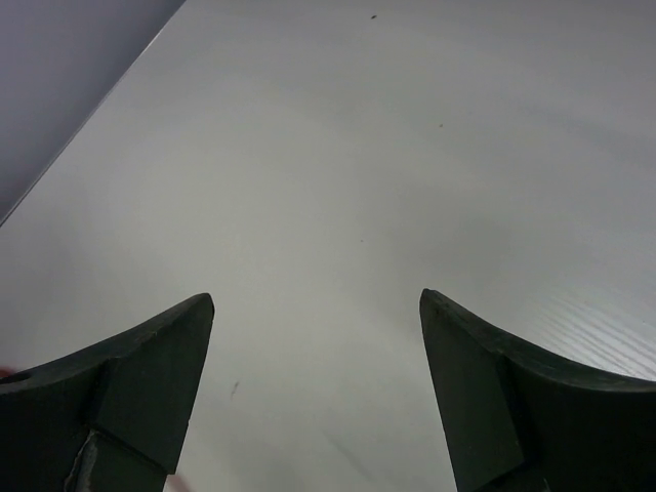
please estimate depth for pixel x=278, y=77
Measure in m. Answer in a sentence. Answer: Pixel x=278, y=77 has a depth from the camera of 0.42 m.
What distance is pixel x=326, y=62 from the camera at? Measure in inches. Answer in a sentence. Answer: The depth of pixel x=326, y=62 is 16 in.
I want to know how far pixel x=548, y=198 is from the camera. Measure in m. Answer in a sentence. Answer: From the viewpoint of this photo, pixel x=548, y=198 is 0.27 m away.
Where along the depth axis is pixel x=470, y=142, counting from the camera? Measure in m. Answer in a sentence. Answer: Along the camera's viewing axis, pixel x=470, y=142 is 0.31 m out.
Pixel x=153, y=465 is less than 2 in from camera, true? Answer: Nope.
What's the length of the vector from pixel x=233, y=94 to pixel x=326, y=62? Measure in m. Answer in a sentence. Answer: The estimated distance from pixel x=326, y=62 to pixel x=233, y=94 is 0.11 m.
